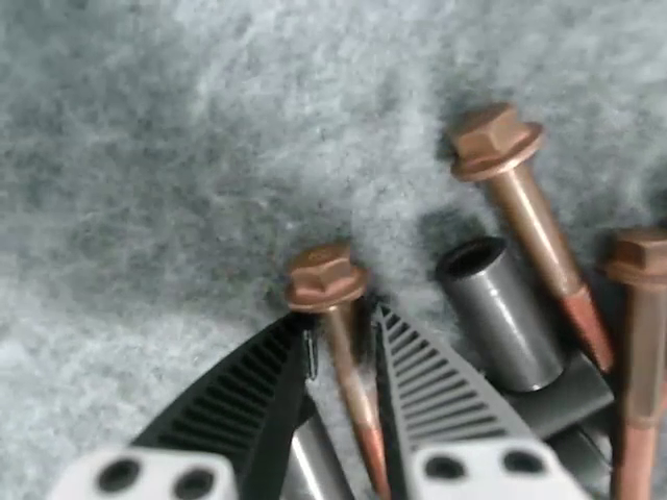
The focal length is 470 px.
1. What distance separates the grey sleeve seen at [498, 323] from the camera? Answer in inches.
Somewhere near 4.4 inches.
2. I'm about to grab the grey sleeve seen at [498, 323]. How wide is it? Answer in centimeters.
Around 1.9 centimeters across.
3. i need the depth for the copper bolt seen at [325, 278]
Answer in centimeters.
Looks like 11.1 centimeters.
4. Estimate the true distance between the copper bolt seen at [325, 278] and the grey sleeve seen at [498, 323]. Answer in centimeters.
Close to 4.3 centimeters.
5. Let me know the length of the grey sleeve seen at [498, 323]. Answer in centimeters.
It comes to about 4.0 centimeters.
